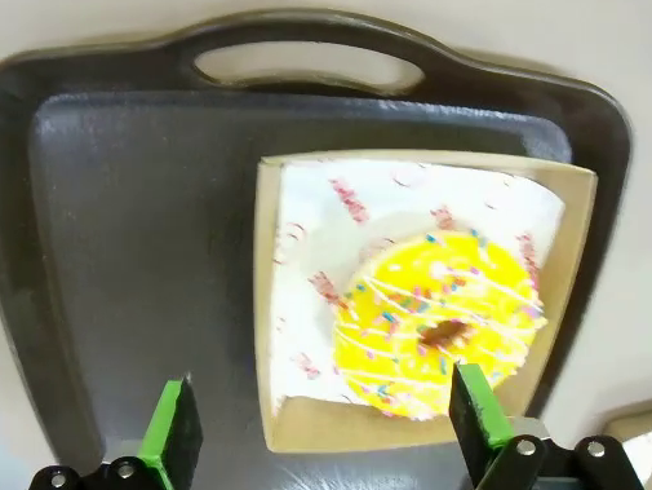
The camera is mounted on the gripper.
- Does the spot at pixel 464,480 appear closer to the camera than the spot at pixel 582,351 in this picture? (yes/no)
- No
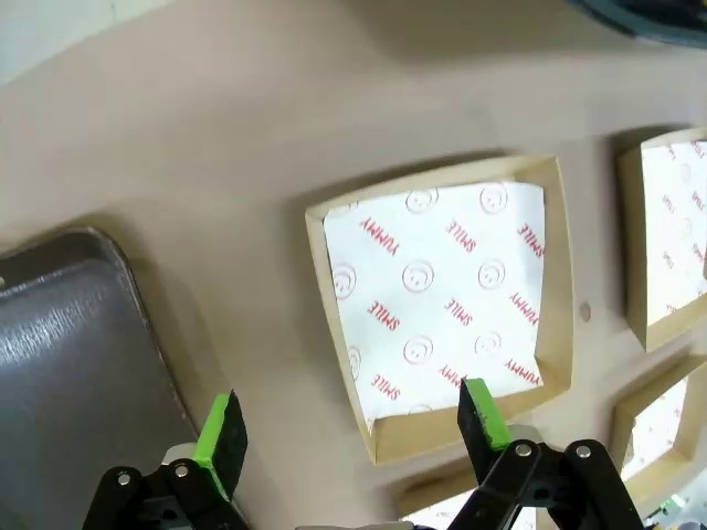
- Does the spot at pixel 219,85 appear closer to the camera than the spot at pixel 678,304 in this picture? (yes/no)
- Yes
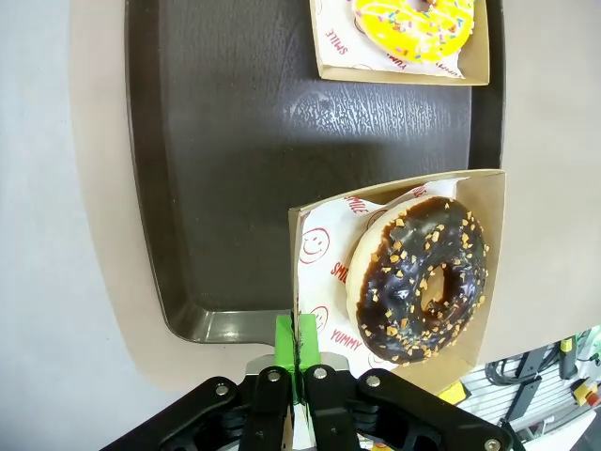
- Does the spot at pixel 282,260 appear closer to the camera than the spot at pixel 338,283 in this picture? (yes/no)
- No
